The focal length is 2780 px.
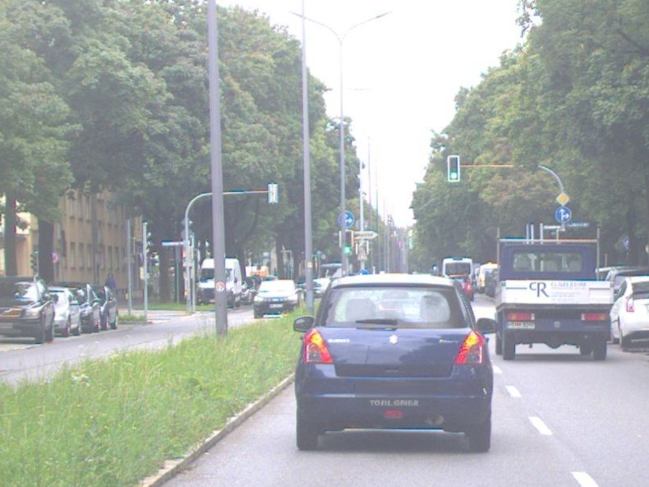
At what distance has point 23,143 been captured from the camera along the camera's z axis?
7240cm

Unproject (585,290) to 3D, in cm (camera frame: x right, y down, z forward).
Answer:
(459, 83, 4883)

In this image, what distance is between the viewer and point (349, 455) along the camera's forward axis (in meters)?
23.1

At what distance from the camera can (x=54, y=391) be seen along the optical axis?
20.7 meters

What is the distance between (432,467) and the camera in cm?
2180

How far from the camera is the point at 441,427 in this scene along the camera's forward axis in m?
23.2

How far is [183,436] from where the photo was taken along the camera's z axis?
20.8 metres

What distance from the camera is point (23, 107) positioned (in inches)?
2886

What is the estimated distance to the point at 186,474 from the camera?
65.2ft

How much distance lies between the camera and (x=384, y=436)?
2315 cm

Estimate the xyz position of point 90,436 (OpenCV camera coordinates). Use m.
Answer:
(-1.44, 1.18, 17.18)
